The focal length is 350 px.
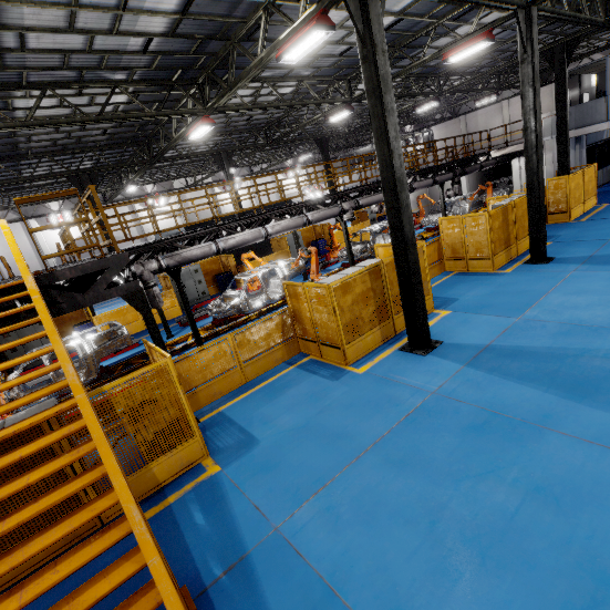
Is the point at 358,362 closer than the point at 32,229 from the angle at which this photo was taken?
No

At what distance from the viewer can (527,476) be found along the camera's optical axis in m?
4.91

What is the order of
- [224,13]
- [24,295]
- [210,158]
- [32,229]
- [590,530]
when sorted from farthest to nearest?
1. [210,158]
2. [224,13]
3. [32,229]
4. [24,295]
5. [590,530]

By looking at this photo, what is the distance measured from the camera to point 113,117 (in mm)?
11194

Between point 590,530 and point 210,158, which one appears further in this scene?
point 210,158

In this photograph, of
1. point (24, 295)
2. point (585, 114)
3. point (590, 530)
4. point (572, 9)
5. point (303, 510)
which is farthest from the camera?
point (585, 114)

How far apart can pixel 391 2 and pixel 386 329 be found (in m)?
9.94

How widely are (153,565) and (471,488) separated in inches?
164

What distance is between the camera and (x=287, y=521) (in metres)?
5.13

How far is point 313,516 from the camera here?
16.8 feet

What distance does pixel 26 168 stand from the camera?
59.1 feet

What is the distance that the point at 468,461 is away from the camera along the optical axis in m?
5.40

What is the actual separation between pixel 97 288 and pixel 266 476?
4.80 metres

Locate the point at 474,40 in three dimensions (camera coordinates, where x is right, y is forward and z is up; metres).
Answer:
(5.77, 12.29, 9.00)

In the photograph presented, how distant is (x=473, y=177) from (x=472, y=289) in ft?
70.5

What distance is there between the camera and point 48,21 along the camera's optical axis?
25.2 ft

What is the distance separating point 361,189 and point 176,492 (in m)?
14.3

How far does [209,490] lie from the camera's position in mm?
6108

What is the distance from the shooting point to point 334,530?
4817mm

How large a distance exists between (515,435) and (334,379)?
4045 mm

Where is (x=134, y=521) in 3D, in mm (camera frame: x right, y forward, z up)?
(-1430, 2923, -1821)

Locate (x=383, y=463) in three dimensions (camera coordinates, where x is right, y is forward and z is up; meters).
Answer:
(1.28, 5.77, -2.59)

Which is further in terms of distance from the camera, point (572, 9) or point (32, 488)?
point (572, 9)
